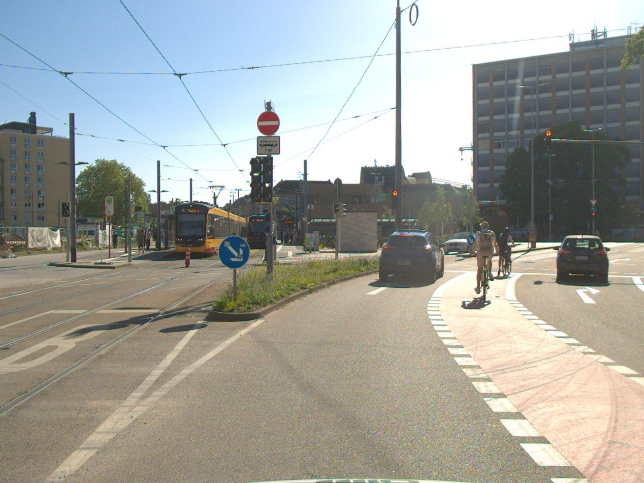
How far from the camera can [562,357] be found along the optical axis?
27.6ft

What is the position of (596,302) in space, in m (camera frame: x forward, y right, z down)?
(15.00, 6.37, 1.36)

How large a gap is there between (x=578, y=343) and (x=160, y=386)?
240 inches

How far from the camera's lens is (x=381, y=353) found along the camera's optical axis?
8526mm

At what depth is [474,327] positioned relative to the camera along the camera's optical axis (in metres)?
10.9

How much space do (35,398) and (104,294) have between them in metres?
10.9

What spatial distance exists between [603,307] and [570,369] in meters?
7.27

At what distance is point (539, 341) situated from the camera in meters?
9.51

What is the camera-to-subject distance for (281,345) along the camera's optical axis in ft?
30.0

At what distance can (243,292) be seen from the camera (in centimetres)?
1427

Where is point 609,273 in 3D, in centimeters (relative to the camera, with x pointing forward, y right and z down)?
(2523, 1126, 117)

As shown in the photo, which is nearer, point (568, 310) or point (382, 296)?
point (568, 310)

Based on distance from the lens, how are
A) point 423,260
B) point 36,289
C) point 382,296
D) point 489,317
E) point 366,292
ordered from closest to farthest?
point 489,317
point 382,296
point 366,292
point 36,289
point 423,260

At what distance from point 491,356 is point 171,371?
13.1 ft

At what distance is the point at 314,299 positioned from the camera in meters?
14.9

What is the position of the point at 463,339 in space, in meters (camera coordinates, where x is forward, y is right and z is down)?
(9.63, 2.11, 1.39)

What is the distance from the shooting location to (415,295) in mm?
16263

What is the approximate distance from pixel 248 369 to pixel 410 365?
194 cm

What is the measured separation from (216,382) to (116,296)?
10146mm

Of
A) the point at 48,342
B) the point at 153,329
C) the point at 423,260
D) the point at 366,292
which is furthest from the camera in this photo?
the point at 423,260

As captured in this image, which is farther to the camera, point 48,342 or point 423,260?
point 423,260

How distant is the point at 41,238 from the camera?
5204 cm

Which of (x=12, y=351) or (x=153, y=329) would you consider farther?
(x=153, y=329)
